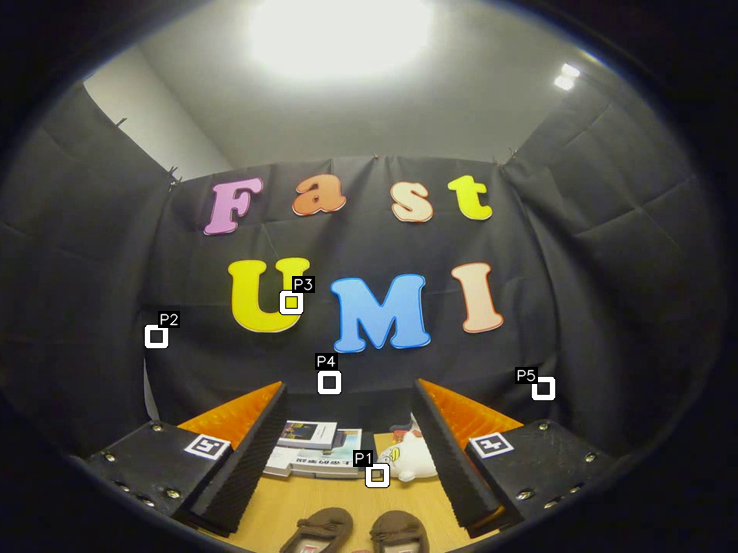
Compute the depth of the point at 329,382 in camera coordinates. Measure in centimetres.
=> It's 83.6 centimetres away.
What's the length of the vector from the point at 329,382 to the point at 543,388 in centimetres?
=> Estimated: 88.3 centimetres.
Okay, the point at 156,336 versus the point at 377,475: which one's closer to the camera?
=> The point at 377,475 is in front.
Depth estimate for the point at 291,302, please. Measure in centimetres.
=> It's roughly 90.8 centimetres from the lens.
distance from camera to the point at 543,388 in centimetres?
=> Around 75.5 centimetres.
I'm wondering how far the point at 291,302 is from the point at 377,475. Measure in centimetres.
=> ~72.6 centimetres
